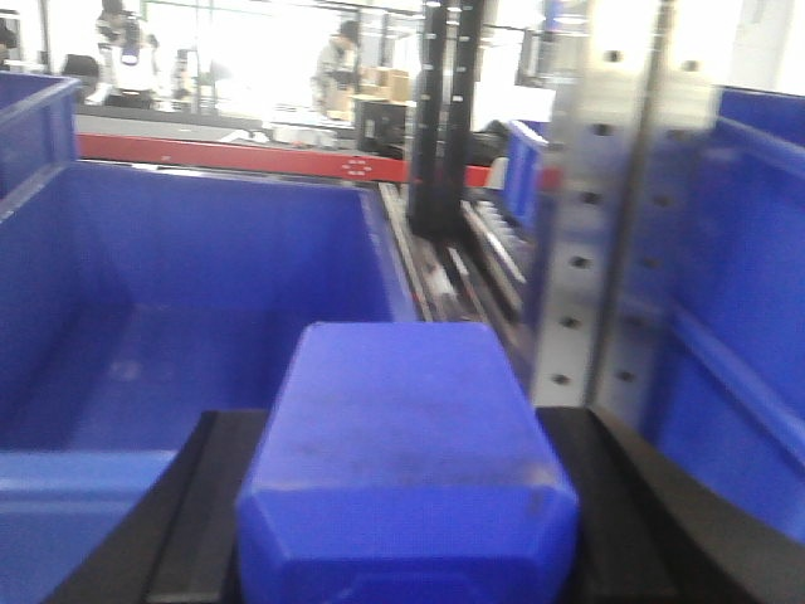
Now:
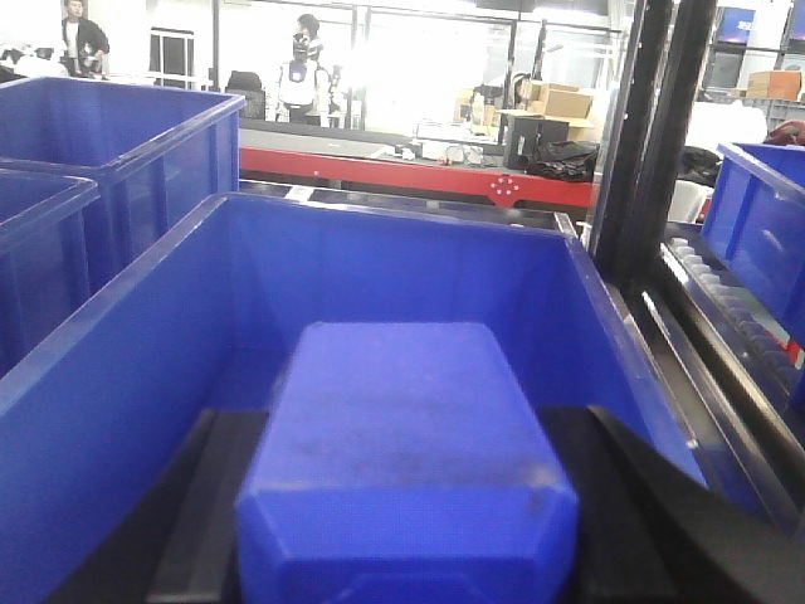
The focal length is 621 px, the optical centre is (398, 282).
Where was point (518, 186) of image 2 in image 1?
[370, 167]
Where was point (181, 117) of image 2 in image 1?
[12, 98]
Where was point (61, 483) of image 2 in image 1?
out of view
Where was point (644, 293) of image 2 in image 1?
[450, 246]
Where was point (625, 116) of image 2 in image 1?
[426, 96]
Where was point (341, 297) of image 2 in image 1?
[179, 253]
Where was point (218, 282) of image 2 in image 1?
[60, 243]
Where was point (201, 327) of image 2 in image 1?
[47, 282]
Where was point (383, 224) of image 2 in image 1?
[210, 187]
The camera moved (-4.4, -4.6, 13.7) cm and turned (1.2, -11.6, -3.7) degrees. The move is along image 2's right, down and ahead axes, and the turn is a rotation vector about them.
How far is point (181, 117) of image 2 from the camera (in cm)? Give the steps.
Match in image 1: (12, 98)
Lens distortion: small
Corrected for the turn = (12, 98) rotated by (-1.2, 11.6, 3.7) degrees = (181, 110)
Parallax in y = 110 − 117 = -7 px, too small to triangulate
Estimated depth ≈ 101.8 cm
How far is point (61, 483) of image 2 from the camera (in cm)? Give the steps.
Match in image 1: out of view, so can't triangulate
Estimated depth ≈ 36.0 cm
